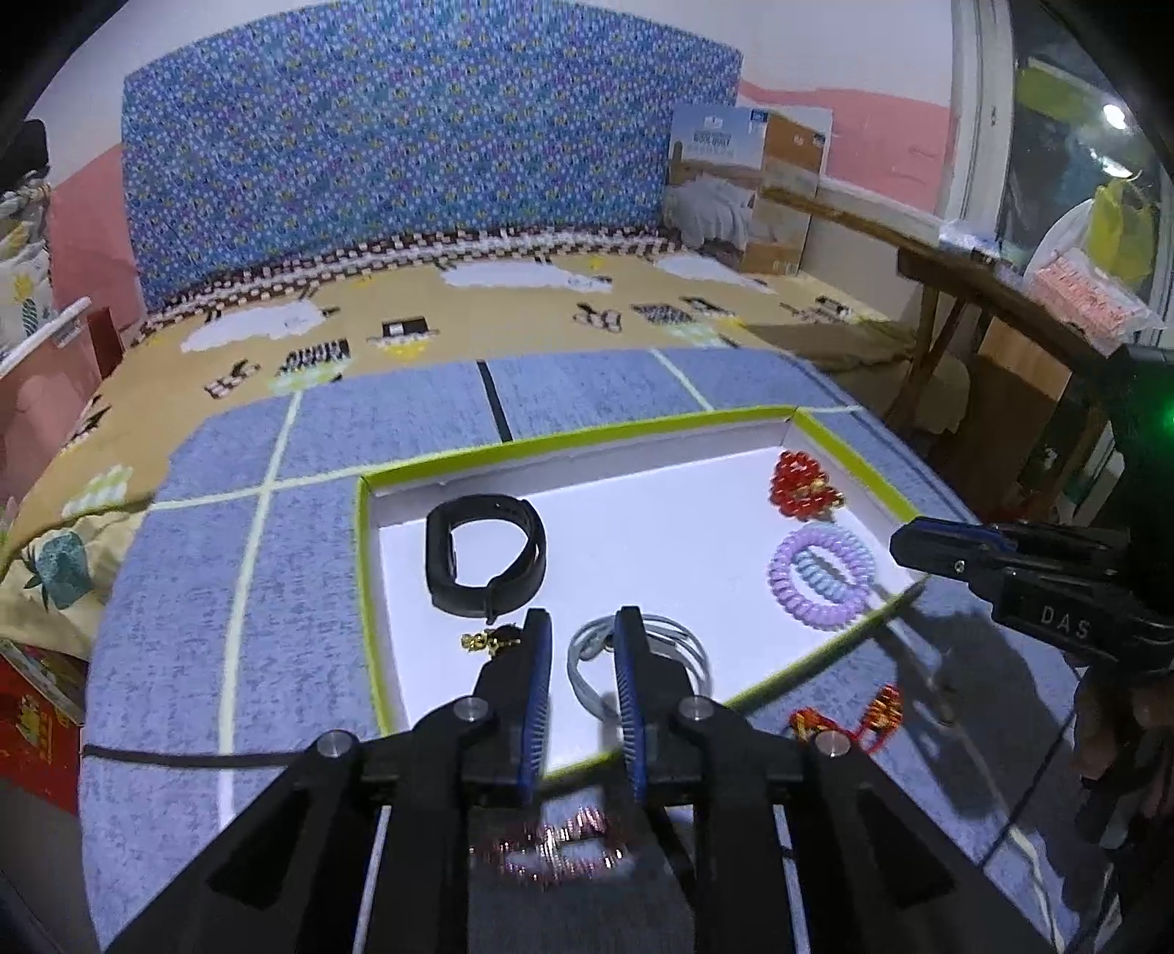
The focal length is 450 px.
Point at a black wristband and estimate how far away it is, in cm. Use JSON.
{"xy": [519, 581], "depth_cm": 18.0}
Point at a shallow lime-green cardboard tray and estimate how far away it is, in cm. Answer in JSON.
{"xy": [454, 461], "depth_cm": 21.3}
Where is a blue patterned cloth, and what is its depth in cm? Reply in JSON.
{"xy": [483, 150], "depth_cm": 95.4}
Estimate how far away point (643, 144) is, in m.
1.09
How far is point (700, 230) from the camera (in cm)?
116.3
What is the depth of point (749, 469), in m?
0.28
